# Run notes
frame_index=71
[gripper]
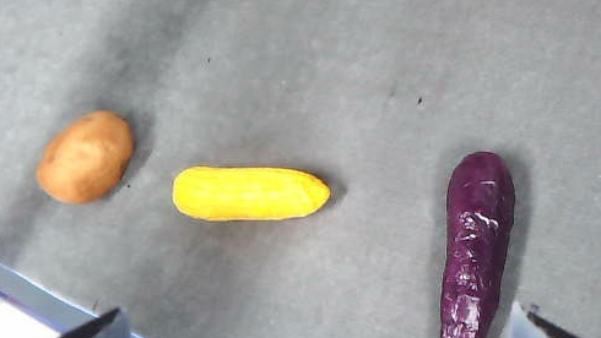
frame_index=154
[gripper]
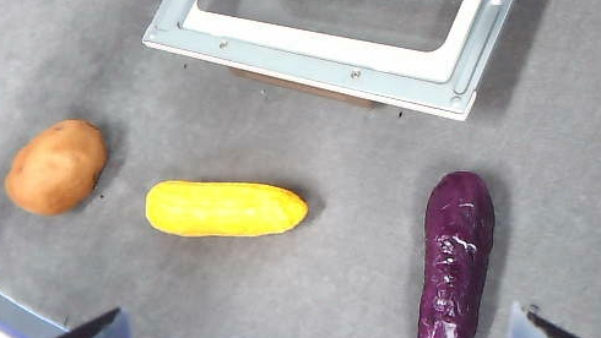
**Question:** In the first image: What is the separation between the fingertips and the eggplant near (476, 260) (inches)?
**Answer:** about 8.9 in

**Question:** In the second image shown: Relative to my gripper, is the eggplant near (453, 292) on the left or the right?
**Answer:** right

